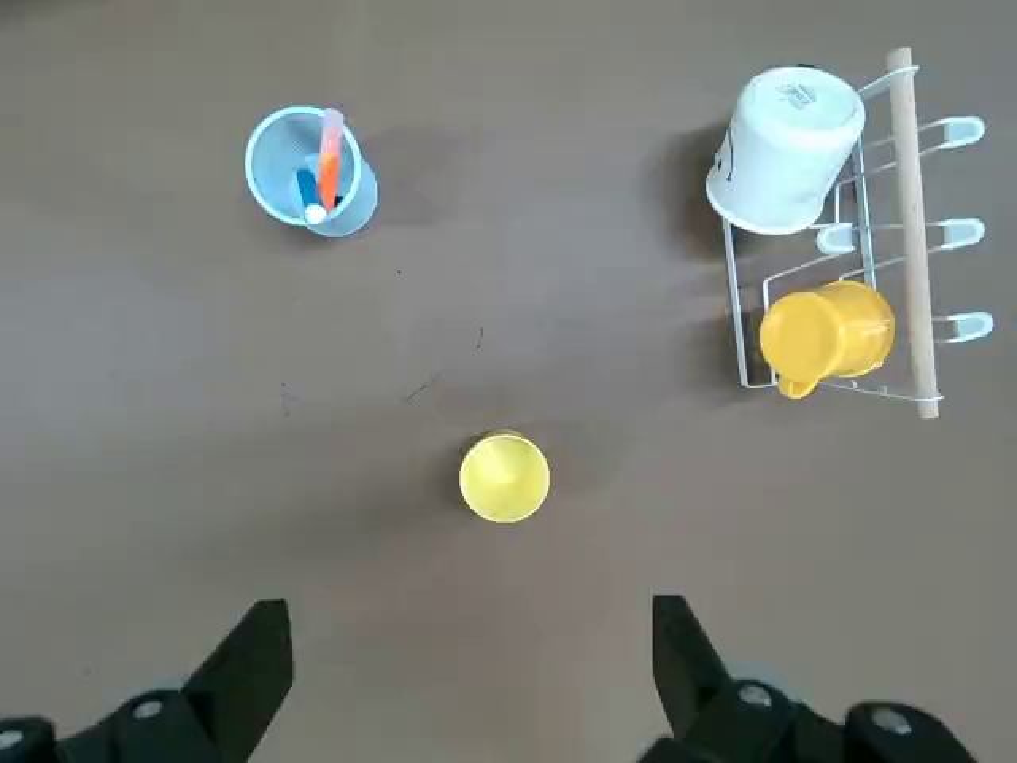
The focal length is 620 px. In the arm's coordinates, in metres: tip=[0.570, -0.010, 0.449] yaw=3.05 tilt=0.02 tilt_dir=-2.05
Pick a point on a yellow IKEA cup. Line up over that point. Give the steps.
Yellow IKEA cup: at (823, 333)
Spot straight below the gripper: (500, 395)
Error right in the image ≈ 0.231 m
Error up in the image ≈ 0.060 m
Image right, in the arm's axes = (cos(yaw), sin(yaw)) = (cos(3.05), sin(3.05)) = (-0.996, 0.091)
Image up, in the arm's axes = (-sin(yaw), cos(yaw)) = (-0.091, -0.996)
Move = error right × image right + error up × image up = 0.231 × (-0.996, 0.091) + 0.060 × (-0.091, -0.996) = (-0.236, -0.039) m
Goal = tip + move = (0.570, -0.010) + (-0.236, -0.039) = (0.334, -0.049) m
Distance to move = √((-0.236)² + (-0.039)²) = 0.239 m
Lined up already (within 0.02 m)? 0.239 ≥ 0.02, so no
